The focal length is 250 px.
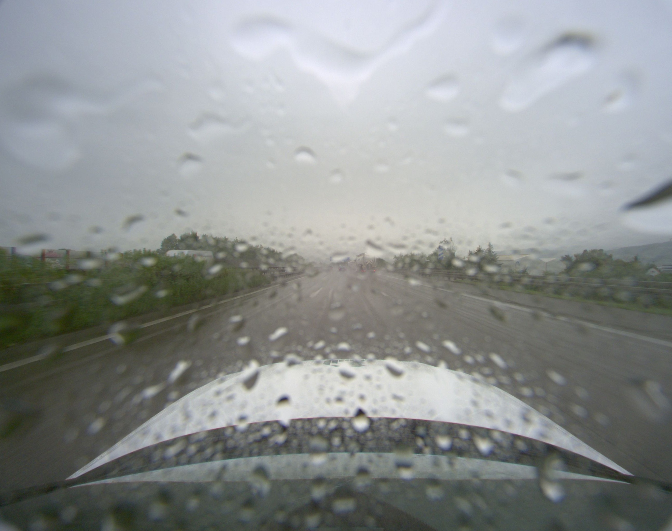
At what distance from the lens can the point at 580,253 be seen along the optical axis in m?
59.2

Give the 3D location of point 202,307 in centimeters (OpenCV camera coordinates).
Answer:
(-530, 163, 967)

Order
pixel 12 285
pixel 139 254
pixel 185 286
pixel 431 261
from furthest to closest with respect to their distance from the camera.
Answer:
1. pixel 431 261
2. pixel 139 254
3. pixel 185 286
4. pixel 12 285

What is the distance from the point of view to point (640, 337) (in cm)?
501

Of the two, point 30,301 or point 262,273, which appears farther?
point 262,273

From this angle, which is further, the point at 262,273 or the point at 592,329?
the point at 262,273

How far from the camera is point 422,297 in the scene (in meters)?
29.1

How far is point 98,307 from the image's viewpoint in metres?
6.62

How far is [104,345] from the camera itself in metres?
6.60

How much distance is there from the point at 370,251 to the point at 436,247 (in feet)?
46.2

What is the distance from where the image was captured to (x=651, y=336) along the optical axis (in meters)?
4.96

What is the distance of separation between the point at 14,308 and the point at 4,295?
40 cm

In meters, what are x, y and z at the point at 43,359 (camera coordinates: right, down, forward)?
(-5.10, 1.61, 4.31)

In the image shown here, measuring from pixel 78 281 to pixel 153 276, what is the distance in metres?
2.32

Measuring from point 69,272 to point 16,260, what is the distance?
3.40 ft

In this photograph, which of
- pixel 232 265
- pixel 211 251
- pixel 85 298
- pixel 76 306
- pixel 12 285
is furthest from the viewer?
pixel 211 251

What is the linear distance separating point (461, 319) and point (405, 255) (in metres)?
58.6

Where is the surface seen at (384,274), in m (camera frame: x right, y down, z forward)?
(7.12, 1.65, 41.30)

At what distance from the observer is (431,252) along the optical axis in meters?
29.0

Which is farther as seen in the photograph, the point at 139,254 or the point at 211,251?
the point at 211,251

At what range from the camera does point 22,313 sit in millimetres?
5273

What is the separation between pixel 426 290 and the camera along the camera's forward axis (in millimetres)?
29014

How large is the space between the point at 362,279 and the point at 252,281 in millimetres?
25792
